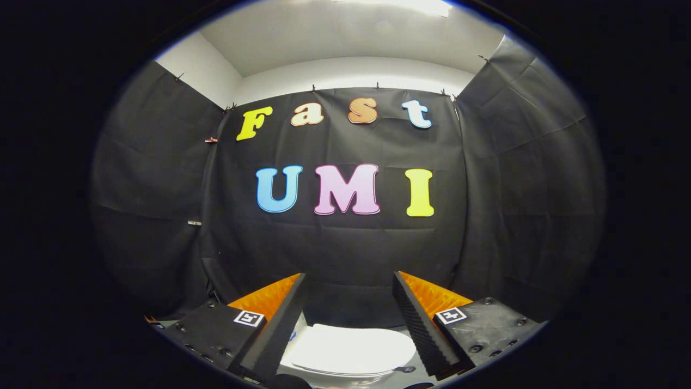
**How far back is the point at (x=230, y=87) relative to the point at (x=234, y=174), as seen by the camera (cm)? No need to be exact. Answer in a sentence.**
The range offset of the point at (x=230, y=87) beyond the point at (x=234, y=174) is 36 cm.

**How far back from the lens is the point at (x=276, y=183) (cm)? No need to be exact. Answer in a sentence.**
From the lens, the point at (x=276, y=183) is about 104 cm away.

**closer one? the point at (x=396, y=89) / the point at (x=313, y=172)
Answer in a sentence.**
Depth-wise, of the point at (x=396, y=89) and the point at (x=313, y=172), the nearer is the point at (x=313, y=172).

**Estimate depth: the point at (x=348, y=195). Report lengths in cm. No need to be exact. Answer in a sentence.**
From the viewpoint of this photo, the point at (x=348, y=195) is 99 cm away.

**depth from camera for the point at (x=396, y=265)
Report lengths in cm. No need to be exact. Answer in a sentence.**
The point at (x=396, y=265) appears at a camera distance of 88 cm.

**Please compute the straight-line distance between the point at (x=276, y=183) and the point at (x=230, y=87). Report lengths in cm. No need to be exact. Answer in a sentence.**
Going straight from the point at (x=276, y=183) to the point at (x=230, y=87) covers 178 cm.

